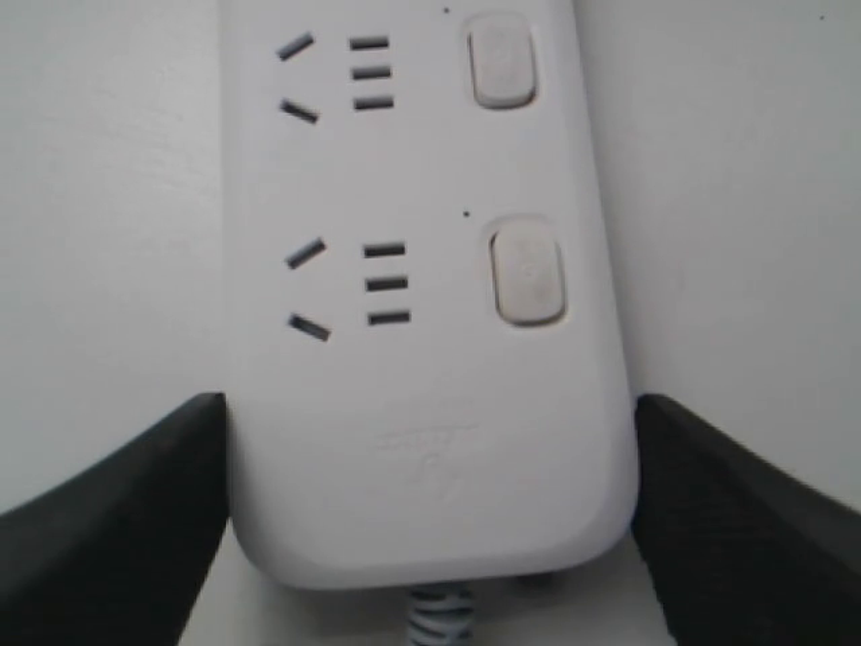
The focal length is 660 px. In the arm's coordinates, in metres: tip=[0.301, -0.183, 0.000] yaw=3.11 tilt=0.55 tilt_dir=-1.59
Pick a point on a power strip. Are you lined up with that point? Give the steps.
Power strip: pixel (424, 337)
Spot straight below the gripper: (437, 469)
Offset right in the image ≈ -0.003 m
Offset up in the image ≈ 0.023 m
Image right, in the arm's axes = (cos(yaw), sin(yaw)) = (cos(3.11), sin(3.11)) = (-1.000, 0.032)
Image up, in the arm's axes = (-sin(yaw), cos(yaw)) = (-0.032, -1.000)
Move = offset right × image right + offset up × image up = -0.003 × (-1.000, 0.032) + 0.023 × (-0.032, -1.000) = (0.002, -0.023) m
New position = tip + move = (0.301, -0.183) + (0.002, -0.023) = (0.303, -0.206) m
Length of the move = √(0.002² + (-0.023)²) = 0.023 m
Lined up (within 0.02 m)? 0.023 ≥ 0.02, so no
